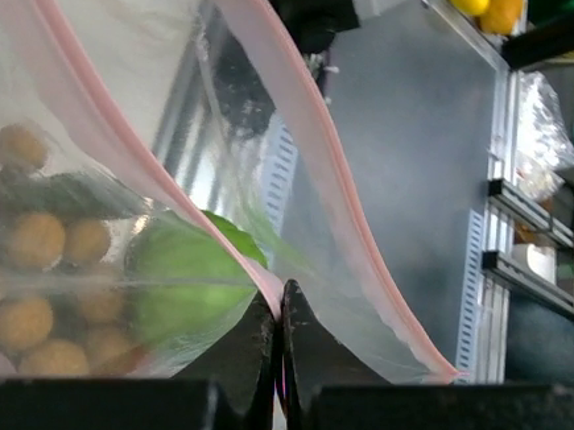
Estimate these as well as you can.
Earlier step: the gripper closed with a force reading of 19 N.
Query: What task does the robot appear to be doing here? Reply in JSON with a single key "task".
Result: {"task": "handling or opening a clear plastic bag"}
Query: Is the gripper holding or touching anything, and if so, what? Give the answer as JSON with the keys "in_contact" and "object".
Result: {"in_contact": true, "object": "pink edge of a clear plastic bag"}
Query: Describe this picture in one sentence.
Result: A dark gripper is at the pink-edged opening of a clear plastic bag with round brown items and something green visible at the left, above a grey work surface with metal rails.
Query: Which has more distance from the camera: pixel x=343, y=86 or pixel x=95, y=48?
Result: pixel x=343, y=86
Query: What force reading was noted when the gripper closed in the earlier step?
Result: 19 N
